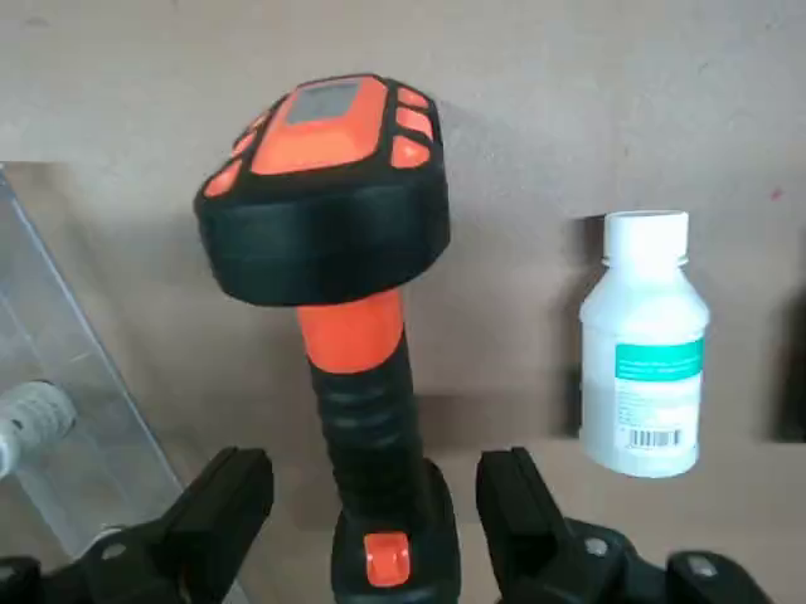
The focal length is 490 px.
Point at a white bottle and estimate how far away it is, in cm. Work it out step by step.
Position in the image: (644, 378)
Endpoints: (644, 212), (644, 476)
Apparent size = 476 - 212 = 264 px
Physical size ~ 10.0 cm
Depth = focal length * physical size / apparent size = 490 * 10.0 / 264 = 18.6 cm
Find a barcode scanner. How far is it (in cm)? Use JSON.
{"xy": [362, 327], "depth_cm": 13.3}
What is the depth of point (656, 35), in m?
0.186
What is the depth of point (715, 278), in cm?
20.9
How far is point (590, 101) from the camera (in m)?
0.192
